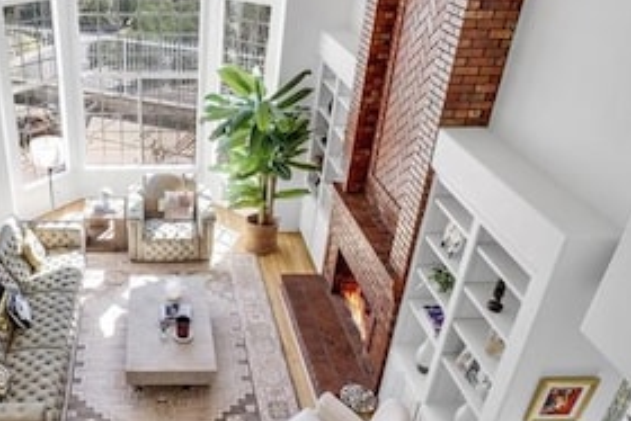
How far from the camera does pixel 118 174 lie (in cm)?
857

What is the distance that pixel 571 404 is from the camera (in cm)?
431

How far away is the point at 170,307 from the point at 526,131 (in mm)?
3472

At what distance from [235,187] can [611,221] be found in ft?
14.9

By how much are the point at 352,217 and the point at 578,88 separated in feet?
8.88

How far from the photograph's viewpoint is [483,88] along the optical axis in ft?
15.4

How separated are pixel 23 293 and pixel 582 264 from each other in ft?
16.5

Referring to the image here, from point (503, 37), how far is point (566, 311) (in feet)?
6.04

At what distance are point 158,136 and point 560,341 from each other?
20.1 feet

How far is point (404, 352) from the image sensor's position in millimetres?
5525

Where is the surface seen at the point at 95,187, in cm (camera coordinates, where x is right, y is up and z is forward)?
(-324, 33, 861)

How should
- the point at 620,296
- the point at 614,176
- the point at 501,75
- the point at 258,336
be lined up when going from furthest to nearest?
the point at 258,336 → the point at 501,75 → the point at 614,176 → the point at 620,296

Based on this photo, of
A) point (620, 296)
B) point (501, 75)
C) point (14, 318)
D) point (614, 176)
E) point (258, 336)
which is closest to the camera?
point (620, 296)

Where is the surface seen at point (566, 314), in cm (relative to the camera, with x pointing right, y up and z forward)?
(127, -55, 382)

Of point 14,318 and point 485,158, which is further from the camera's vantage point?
point 14,318

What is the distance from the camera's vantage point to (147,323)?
5.97m

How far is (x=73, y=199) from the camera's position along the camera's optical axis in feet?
27.9

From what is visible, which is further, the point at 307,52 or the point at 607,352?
the point at 307,52

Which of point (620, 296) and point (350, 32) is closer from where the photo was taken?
point (620, 296)

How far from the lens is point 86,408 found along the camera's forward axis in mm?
5391

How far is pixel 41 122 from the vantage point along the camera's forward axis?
25.3ft

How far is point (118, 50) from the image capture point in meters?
7.79

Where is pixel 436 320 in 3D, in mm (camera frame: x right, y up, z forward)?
(836, -837, 5183)
